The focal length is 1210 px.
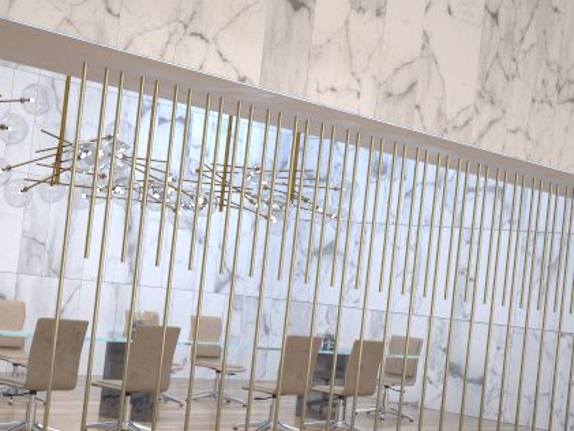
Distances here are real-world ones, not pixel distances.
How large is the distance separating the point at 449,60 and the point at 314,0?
132 centimetres

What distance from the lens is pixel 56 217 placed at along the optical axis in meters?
15.3

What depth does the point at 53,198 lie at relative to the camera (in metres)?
11.6

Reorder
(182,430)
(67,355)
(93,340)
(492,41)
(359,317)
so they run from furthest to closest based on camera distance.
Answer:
(359,317) → (182,430) → (67,355) → (492,41) → (93,340)

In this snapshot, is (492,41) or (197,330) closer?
(197,330)

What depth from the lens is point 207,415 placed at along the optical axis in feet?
41.7

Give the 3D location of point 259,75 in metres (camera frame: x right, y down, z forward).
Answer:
(-0.15, -0.76, 6.62)

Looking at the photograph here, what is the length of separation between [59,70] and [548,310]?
10.1 meters

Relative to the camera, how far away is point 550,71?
8.74 m

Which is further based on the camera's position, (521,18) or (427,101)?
(521,18)

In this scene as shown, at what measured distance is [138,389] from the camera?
1016cm

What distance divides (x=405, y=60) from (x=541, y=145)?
1.65 m

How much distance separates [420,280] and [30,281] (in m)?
5.40

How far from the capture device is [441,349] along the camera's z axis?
16.5 m

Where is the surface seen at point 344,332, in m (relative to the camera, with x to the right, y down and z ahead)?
(0.84, 1.71, 17.74)

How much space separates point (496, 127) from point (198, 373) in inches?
385

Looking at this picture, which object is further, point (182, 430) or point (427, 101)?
point (182, 430)

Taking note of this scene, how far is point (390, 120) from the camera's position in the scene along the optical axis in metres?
7.45

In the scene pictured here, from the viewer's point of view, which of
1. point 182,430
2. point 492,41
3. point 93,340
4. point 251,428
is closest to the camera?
point 93,340

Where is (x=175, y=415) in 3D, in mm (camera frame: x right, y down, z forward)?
(-1154, 2061, 12379)

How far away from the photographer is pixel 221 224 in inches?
687

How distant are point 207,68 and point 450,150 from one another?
2665 mm

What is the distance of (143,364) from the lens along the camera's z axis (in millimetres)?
10170
